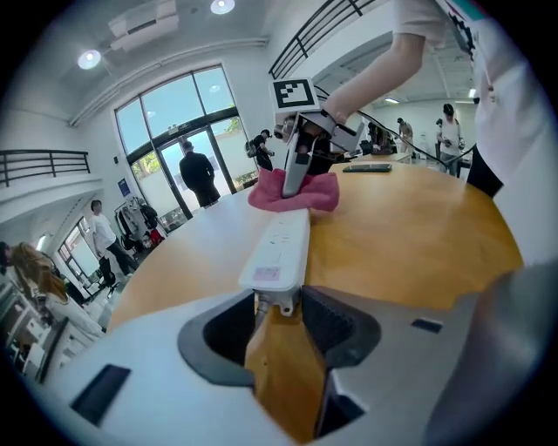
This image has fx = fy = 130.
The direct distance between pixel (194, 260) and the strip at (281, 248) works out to twenty centimetres.
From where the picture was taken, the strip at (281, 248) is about thirteen centimetres away.
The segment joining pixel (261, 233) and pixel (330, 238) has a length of thirteen centimetres.
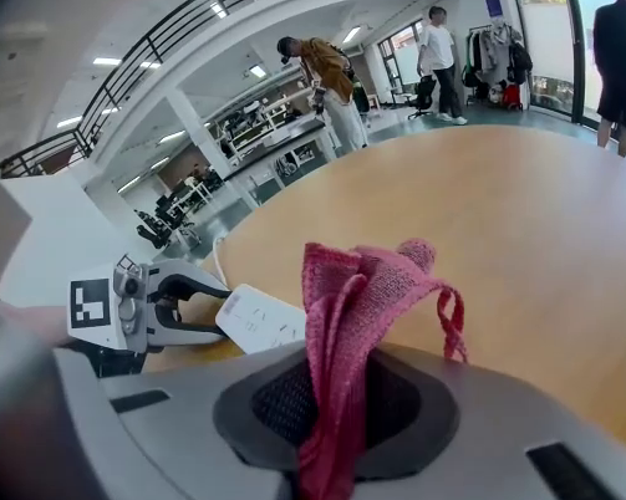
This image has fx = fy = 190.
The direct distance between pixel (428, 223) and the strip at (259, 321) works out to twenty-one centimetres.
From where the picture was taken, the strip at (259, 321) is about nineteen centimetres away.
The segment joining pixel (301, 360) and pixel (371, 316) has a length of four centimetres.
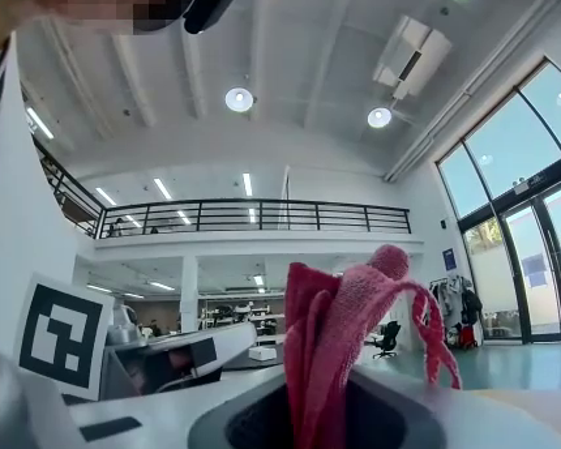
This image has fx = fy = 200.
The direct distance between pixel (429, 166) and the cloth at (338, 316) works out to five hundred forty-six centimetres.
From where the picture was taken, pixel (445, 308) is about two hundred seventy-seven centimetres away.
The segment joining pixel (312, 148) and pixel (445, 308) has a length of four hundred seventy-four centimetres.
